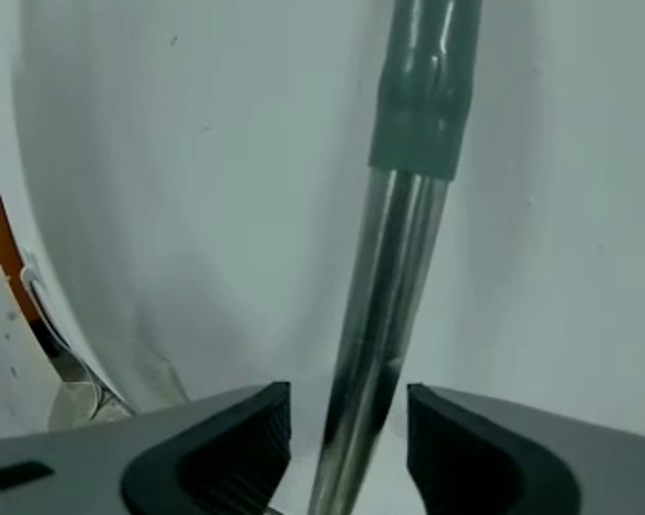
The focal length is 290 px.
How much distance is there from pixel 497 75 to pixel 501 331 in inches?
3.50

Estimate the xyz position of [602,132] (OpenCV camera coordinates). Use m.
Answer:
(0.079, -0.036, 0.056)

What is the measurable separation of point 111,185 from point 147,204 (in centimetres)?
4.6

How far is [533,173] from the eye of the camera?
0.070 metres

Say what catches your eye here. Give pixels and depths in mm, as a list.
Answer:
- grey-green grip (429, 16): 61 mm
- shiny handle (390, 263): 80 mm

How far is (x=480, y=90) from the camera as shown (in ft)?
0.223

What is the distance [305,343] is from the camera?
152 mm

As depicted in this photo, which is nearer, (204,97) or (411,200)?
(411,200)

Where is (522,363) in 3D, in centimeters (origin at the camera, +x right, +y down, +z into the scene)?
(8.0, 4.4, 9.8)

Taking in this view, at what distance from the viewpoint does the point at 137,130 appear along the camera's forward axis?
0.140 metres

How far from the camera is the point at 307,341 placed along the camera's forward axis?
15.1 cm

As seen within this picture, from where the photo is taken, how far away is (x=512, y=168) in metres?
0.073

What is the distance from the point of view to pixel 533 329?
90 mm

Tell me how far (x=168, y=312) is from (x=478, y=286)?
217 mm

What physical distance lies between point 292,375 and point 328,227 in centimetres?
10.6

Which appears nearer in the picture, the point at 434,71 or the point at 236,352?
the point at 434,71

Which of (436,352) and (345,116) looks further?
(436,352)

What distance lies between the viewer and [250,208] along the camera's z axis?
12.9 centimetres
